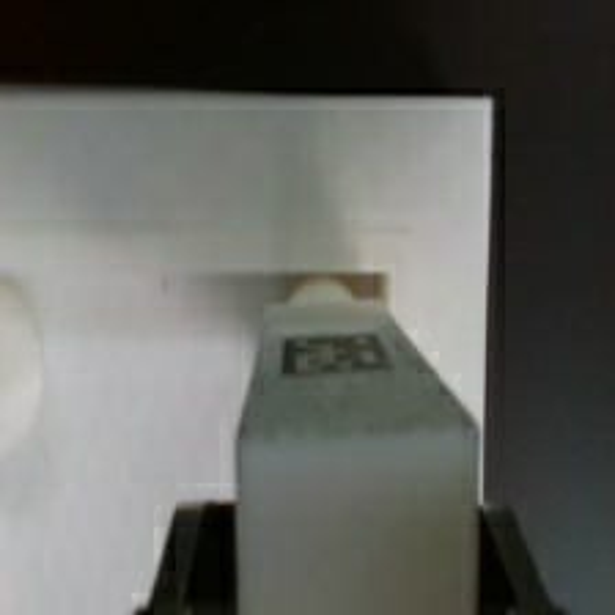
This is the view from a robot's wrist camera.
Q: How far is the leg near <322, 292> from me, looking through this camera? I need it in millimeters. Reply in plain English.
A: Roughly 124 mm.
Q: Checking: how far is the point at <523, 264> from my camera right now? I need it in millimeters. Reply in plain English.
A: It's 147 mm away.
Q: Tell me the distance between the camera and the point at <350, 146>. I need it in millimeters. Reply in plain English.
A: It's roughly 118 mm from the lens.
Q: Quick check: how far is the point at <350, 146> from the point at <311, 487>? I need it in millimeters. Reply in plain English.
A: I'd say 69 mm.
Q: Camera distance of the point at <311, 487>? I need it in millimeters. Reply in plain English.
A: That's 61 mm.
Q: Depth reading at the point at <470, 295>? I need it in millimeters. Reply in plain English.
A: Around 121 mm.
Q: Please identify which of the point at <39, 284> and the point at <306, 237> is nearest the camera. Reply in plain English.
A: The point at <306, 237>, I think.
